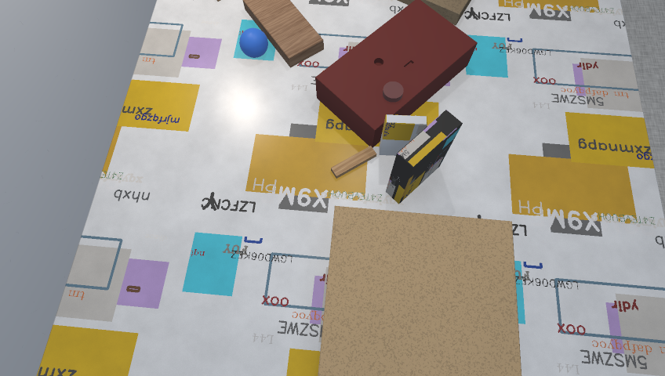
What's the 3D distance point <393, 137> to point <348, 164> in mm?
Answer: 69 mm
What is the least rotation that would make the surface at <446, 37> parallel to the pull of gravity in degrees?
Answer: 90 deg
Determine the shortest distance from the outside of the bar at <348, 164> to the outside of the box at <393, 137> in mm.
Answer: 4 mm
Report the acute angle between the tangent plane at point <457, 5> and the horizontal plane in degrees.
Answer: 0 deg
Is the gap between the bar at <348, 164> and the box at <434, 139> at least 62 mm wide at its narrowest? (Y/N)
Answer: N
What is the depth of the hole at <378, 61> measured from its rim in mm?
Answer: 10 mm
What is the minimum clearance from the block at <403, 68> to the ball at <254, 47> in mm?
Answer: 98 mm
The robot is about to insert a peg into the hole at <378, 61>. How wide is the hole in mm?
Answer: 13 mm
